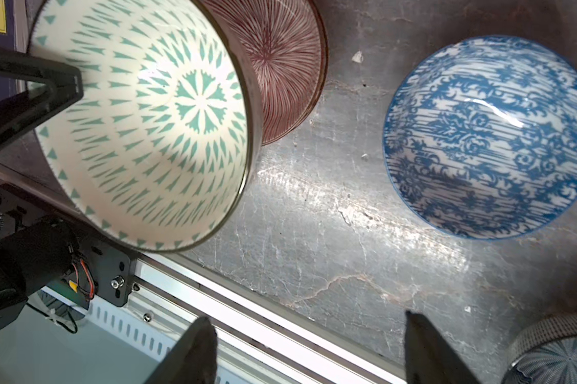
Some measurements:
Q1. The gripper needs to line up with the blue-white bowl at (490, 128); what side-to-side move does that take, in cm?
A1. 13.2 right

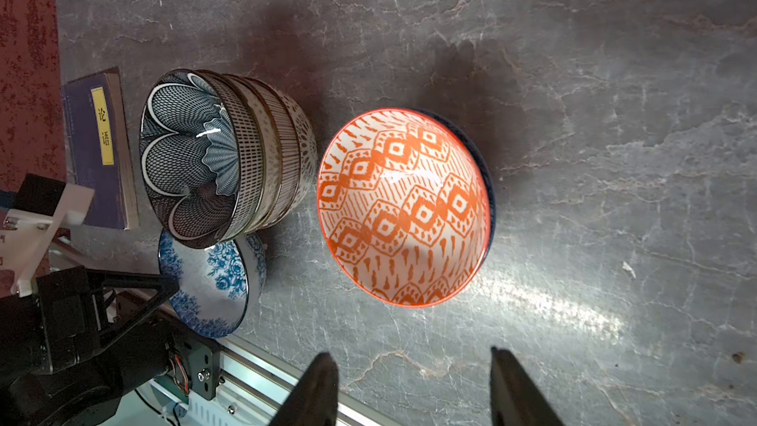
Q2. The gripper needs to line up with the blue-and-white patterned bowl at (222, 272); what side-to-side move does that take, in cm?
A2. 20.1 left

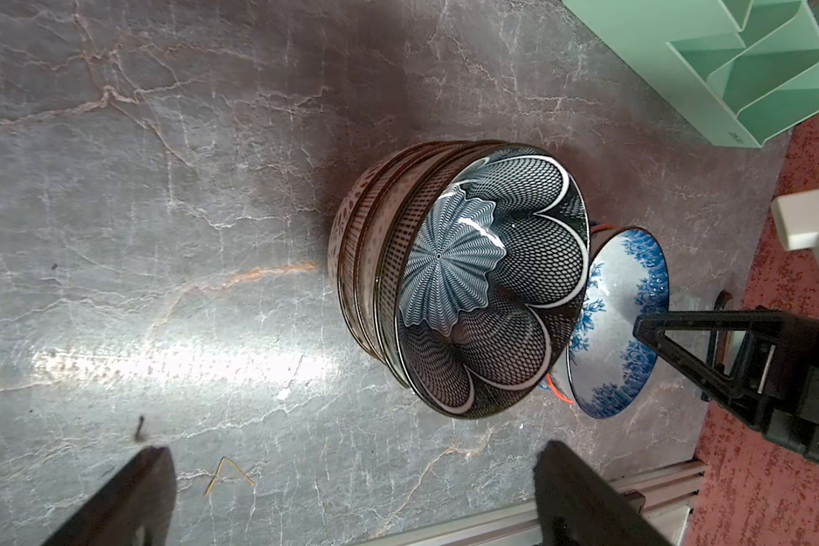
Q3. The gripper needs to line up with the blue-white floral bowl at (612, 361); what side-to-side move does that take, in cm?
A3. 18.8 right

